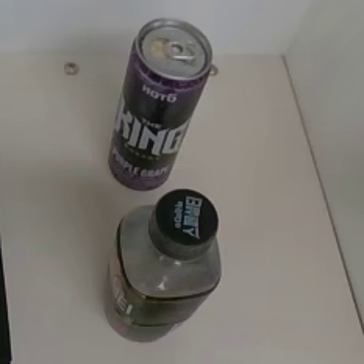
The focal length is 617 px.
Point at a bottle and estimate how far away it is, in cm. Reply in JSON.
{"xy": [164, 274], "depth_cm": 38.1}
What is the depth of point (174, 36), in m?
0.426
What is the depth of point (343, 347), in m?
0.543
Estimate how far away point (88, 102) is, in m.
0.568
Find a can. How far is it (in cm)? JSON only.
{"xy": [157, 108], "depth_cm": 44.2}
